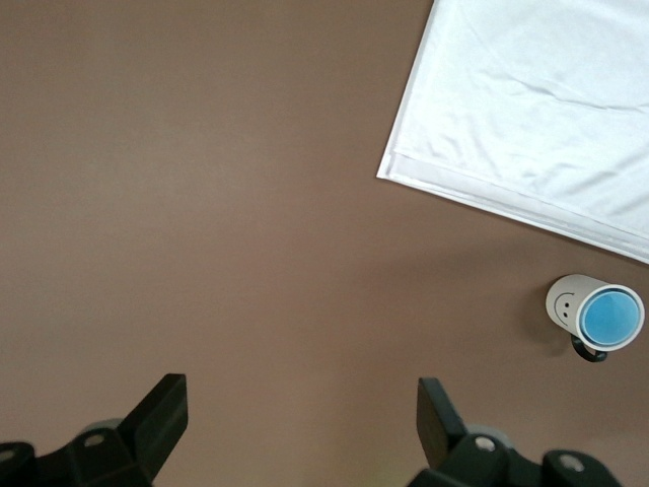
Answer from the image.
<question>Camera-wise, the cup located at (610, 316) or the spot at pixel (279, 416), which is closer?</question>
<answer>The cup located at (610, 316).</answer>
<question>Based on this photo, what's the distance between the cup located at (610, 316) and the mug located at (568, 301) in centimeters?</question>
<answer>5.4 centimeters.</answer>
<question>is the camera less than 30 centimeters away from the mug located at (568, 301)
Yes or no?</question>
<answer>No.</answer>
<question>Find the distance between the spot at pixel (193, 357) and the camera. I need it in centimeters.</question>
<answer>62.2 centimeters.</answer>
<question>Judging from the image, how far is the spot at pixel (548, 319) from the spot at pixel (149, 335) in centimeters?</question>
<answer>63.2 centimeters.</answer>
